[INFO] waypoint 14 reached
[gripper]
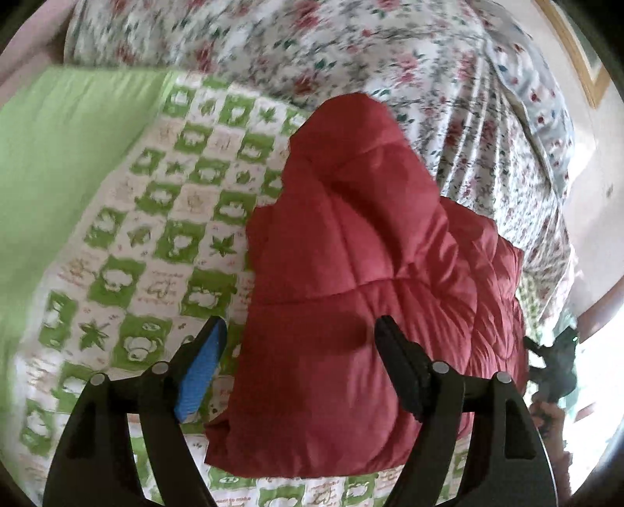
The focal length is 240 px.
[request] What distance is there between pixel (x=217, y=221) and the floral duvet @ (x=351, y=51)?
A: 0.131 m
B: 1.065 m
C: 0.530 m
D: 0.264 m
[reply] D: 0.264 m
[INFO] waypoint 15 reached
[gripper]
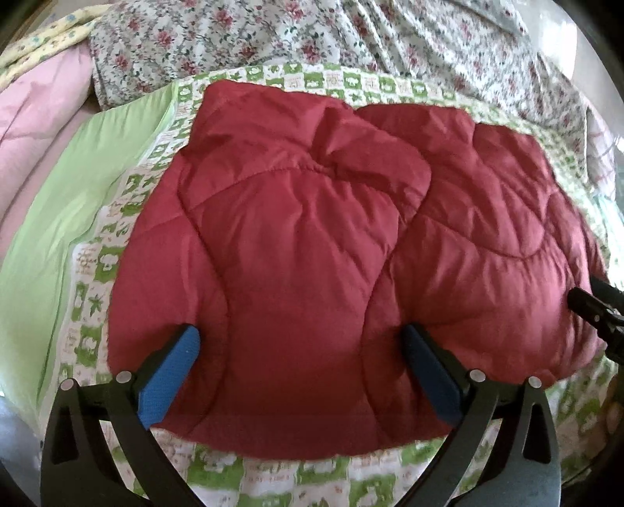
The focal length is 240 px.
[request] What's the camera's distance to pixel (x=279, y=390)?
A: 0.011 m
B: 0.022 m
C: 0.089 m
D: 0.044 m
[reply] C: 0.089 m
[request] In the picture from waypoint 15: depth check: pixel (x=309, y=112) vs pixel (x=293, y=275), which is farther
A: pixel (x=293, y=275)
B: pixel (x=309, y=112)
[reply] B: pixel (x=309, y=112)
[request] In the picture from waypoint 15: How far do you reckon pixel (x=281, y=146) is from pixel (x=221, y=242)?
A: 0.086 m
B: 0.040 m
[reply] A: 0.086 m
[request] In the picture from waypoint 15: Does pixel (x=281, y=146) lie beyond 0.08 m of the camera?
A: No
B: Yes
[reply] B: Yes
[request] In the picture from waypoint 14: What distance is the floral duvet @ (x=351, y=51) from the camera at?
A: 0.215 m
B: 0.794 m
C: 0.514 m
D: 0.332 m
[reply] A: 0.215 m
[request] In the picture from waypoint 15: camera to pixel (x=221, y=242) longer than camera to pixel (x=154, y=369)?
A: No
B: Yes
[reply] B: Yes
